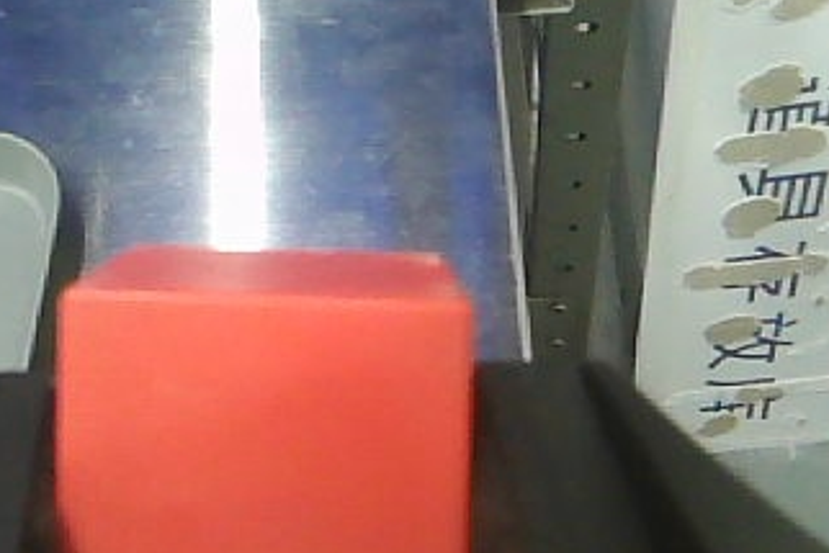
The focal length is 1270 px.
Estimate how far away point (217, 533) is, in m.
0.10
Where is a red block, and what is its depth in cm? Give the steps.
Location: (263, 410)
Edge pixels: (58, 476), (467, 483)
Size in the image = sqrt((467 - 58)^2 + (483 - 476)^2) = 409 px
Real size: about 3.2 cm
Depth = focal length * real size / size in the image = 1270 * 3.2 / 409 = 9.9 cm
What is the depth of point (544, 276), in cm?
95.3
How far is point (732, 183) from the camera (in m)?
0.92
